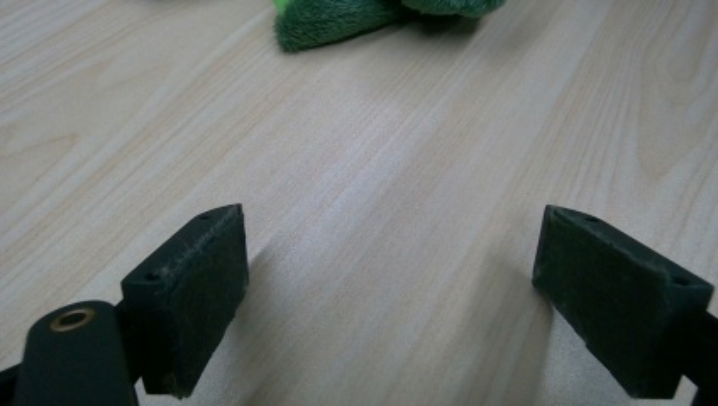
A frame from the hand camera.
Looking at this photo, what's the depth of the spot at column 681, row 93? Use a full sentence.
In this image, the depth of the spot at column 681, row 93 is roughly 5.4 inches.
How far away does the spot at column 253, row 82 sit from the point where this was shot? Use a full sentence.
As far as I can tell, the spot at column 253, row 82 is 5.5 inches from the camera.
Along the viewing direction, how far away is the spot at column 390, row 149? Use a full sentence.
The distance from the camera to the spot at column 390, row 149 is 4.9 inches.
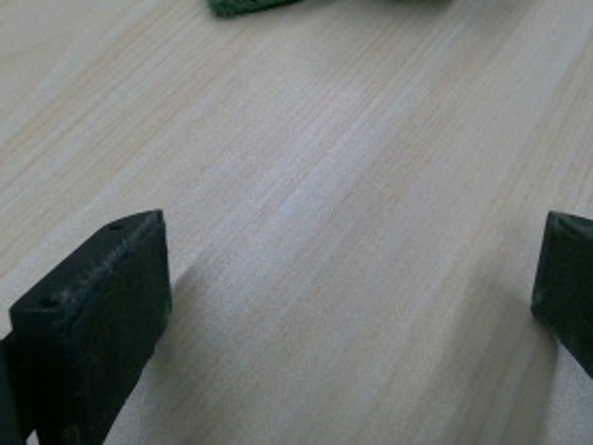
Looking at this photo, what's the depth of the spot at column 258, row 388? Use a full sentence.
In this image, the depth of the spot at column 258, row 388 is roughly 3.8 inches.
How far away does the spot at column 155, row 441 sit from the point where this was shot? Use a full sentence.
As far as I can tell, the spot at column 155, row 441 is 3.7 inches from the camera.
Along the viewing direction, how far away is the spot at column 246, row 205? Use a full sentence.
The distance from the camera to the spot at column 246, row 205 is 4.6 inches.
